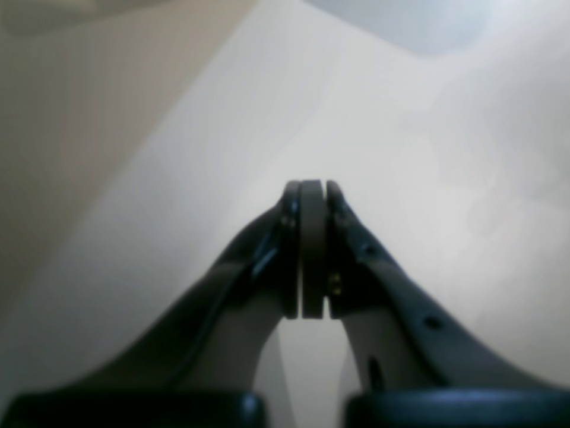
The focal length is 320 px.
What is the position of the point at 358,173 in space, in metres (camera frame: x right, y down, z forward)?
(0.051, -0.028, 0.217)

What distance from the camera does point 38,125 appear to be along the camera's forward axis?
29.6cm

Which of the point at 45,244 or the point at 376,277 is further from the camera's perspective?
the point at 45,244

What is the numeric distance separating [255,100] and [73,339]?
0.211m

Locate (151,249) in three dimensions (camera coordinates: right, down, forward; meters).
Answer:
(-0.092, 0.025, 0.233)

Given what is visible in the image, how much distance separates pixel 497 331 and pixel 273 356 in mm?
128

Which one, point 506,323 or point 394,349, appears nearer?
point 394,349

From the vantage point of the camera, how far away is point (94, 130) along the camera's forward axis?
0.918 feet

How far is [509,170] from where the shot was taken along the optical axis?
194 millimetres

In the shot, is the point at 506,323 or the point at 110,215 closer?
the point at 506,323

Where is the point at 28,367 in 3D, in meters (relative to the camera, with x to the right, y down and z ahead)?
(-0.170, 0.102, 0.225)

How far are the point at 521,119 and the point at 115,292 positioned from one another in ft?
0.975

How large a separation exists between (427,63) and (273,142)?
0.128 metres

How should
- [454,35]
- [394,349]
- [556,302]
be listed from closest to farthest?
[394,349] → [556,302] → [454,35]

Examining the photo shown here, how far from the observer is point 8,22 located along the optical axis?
0.356 m

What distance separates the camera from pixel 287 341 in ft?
0.636

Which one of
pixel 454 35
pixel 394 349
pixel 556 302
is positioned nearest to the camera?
pixel 394 349

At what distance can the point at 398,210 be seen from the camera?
20.2 cm

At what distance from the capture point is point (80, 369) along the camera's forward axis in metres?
0.216

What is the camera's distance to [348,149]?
0.734 feet

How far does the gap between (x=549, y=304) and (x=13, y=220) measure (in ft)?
1.233

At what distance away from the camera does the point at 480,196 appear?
0.193m

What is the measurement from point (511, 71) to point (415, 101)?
0.230ft
